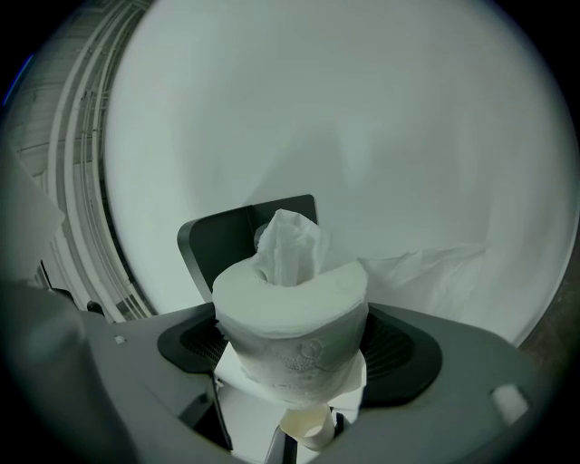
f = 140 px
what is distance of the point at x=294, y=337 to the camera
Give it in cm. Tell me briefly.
4.9cm.

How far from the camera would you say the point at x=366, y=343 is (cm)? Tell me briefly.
Somewhere near 6.0cm.

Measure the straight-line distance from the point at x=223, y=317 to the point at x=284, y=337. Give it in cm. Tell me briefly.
Just about 3.2cm.

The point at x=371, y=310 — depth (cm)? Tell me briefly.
6.1cm.

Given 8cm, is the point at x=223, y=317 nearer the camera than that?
yes

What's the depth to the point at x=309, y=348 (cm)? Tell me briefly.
5.0cm or so.

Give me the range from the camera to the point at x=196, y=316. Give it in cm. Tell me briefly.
5.2cm or so.

